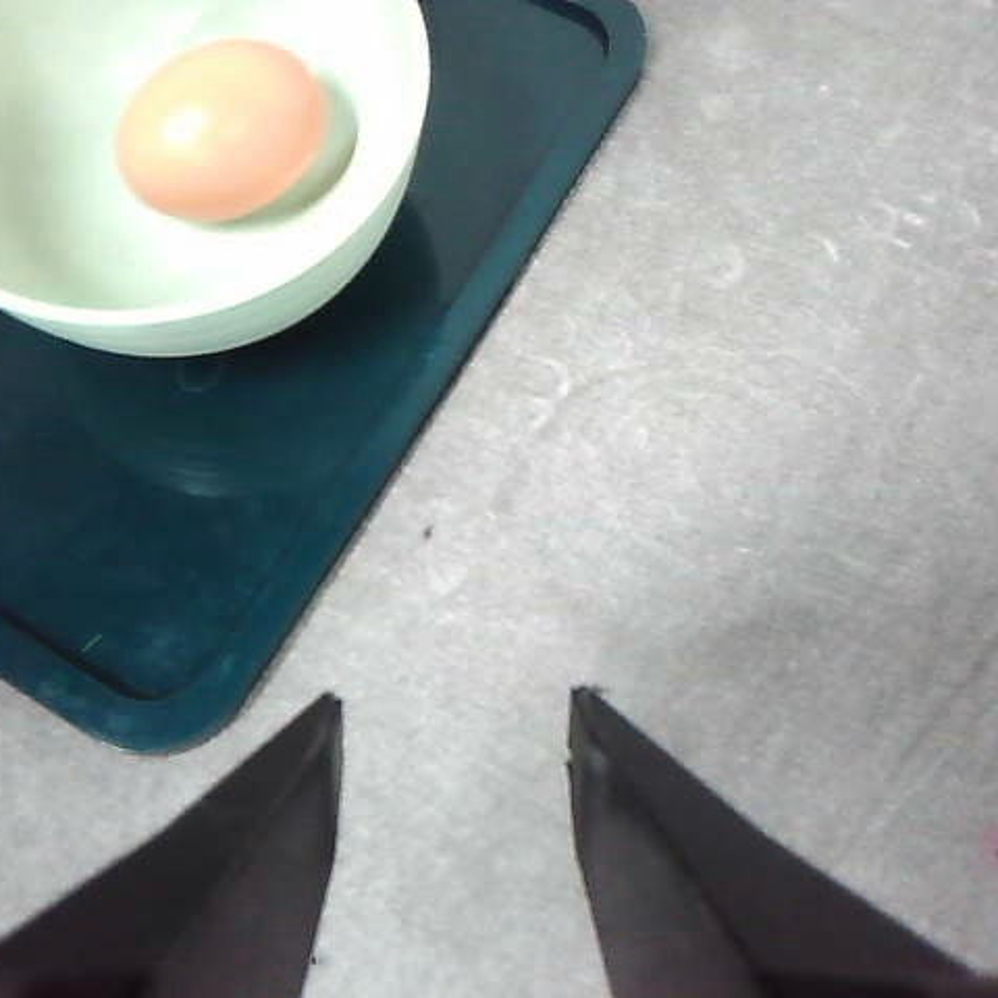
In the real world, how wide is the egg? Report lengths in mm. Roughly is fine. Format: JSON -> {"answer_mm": 57}
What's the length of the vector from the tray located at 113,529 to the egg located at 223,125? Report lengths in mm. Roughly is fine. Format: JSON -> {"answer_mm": 109}
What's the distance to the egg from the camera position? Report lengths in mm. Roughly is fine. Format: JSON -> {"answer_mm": 244}
